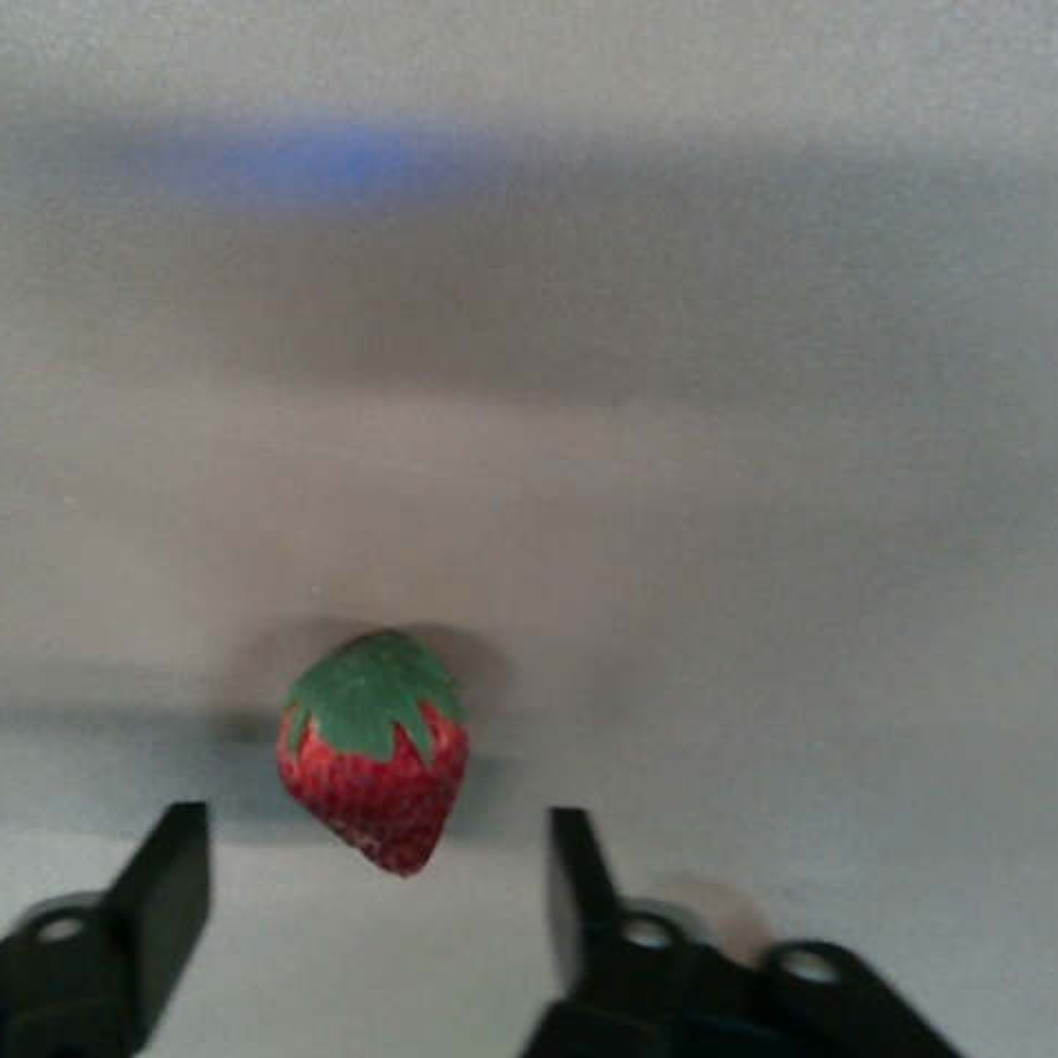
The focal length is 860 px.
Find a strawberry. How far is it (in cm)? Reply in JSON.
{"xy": [374, 745], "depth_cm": 12.8}
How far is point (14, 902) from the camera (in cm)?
17.5
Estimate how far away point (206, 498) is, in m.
0.133
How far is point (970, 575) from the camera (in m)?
0.146
